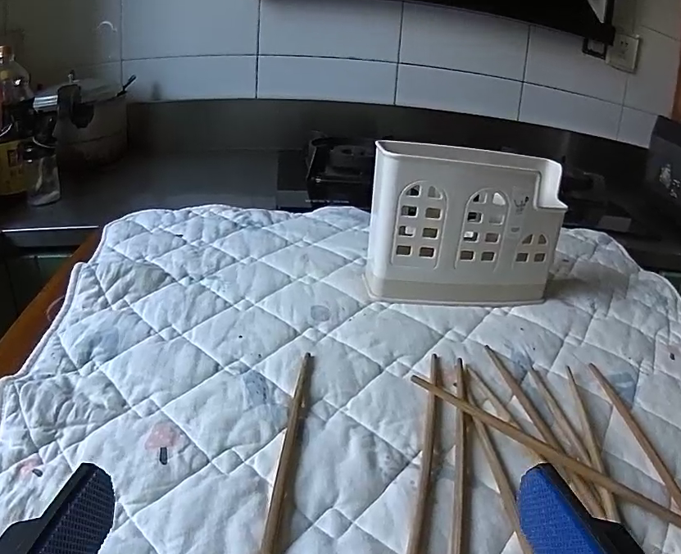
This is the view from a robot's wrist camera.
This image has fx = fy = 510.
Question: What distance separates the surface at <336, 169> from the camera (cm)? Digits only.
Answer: 93

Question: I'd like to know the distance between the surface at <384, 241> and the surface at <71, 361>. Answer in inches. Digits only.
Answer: 12

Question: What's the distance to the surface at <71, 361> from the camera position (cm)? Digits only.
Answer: 36

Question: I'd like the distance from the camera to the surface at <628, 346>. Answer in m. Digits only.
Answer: 0.44

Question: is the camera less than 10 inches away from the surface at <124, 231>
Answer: no

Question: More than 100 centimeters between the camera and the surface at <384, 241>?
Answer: no

